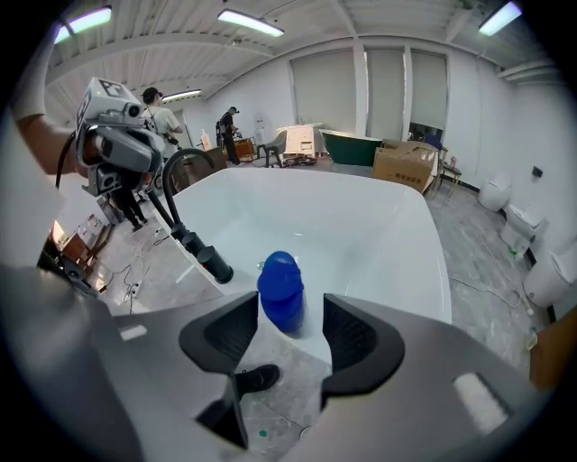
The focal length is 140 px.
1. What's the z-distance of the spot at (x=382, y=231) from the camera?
Approximately 62 centimetres.
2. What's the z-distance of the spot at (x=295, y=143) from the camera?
Approximately 309 centimetres.
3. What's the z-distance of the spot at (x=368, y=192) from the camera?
Approximately 63 centimetres.
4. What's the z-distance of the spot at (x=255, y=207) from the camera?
Approximately 113 centimetres.
